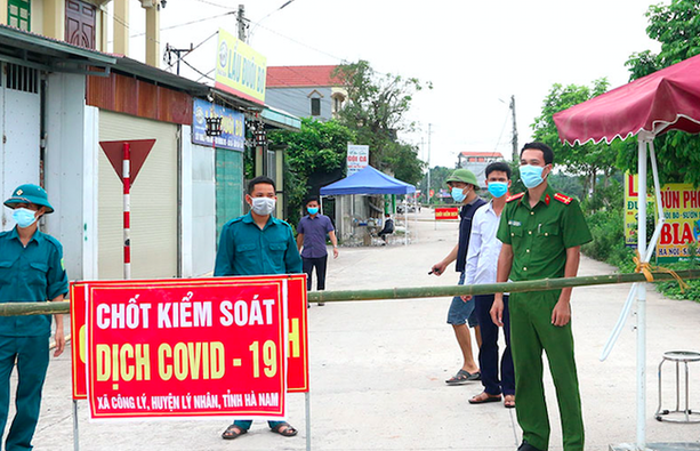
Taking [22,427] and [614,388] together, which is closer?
[22,427]

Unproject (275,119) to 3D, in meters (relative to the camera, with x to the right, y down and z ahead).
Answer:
(-2.20, -3.14, 25.81)

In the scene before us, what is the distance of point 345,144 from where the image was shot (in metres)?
36.9

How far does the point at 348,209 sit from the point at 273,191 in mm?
33057

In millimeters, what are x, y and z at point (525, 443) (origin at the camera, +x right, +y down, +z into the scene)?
(1128, 1399, 5510)

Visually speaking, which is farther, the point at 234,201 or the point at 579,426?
the point at 234,201

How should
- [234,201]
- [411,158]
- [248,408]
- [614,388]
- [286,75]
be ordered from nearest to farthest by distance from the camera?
[248,408]
[614,388]
[234,201]
[411,158]
[286,75]

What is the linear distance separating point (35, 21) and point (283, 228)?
20.5m

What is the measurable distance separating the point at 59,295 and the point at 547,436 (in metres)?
3.30

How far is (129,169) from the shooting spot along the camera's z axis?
11454 mm

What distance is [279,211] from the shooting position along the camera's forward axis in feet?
93.9

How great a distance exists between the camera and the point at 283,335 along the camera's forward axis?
4.85m

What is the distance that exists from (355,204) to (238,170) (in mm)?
20142

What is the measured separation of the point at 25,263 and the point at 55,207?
9.09 m

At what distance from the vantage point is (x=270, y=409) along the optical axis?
485 centimetres

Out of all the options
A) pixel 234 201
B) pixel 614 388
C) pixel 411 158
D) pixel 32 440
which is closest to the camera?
pixel 32 440

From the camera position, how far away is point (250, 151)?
25.3 m

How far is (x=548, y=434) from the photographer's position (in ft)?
17.9

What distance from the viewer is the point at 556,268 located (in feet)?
18.0

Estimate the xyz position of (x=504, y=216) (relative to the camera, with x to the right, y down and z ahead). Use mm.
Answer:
(1033, -61, 5805)

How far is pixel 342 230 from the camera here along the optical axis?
37205 mm

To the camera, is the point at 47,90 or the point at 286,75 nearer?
the point at 47,90

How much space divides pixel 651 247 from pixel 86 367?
335 centimetres
